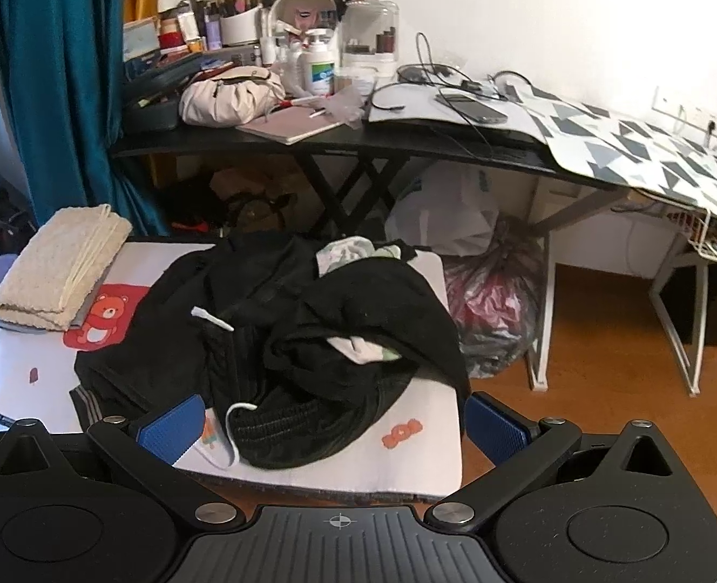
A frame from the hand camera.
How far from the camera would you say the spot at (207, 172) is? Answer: About 125.5 centimeters from the camera.
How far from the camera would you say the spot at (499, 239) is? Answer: About 122.6 centimeters from the camera.
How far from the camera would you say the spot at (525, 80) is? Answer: About 110.7 centimeters from the camera.
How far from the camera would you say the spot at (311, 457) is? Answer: About 50.0 centimeters from the camera.
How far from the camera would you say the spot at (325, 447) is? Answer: About 51.1 centimeters from the camera.
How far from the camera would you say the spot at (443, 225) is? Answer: About 113.2 centimeters from the camera.
